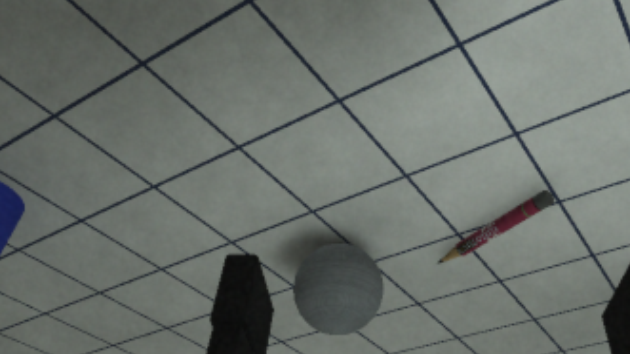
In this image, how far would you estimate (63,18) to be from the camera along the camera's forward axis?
240mm

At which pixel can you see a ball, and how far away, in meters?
[337, 288], 0.307 meters

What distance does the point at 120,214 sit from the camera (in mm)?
340

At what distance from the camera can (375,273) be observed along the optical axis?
32.0cm

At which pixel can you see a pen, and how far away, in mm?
(501,225), 303 mm

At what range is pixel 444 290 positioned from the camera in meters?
0.373

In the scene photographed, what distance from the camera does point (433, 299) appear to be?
0.384 m

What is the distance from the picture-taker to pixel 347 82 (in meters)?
0.248

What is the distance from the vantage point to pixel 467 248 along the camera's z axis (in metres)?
0.321

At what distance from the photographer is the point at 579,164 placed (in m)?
0.271
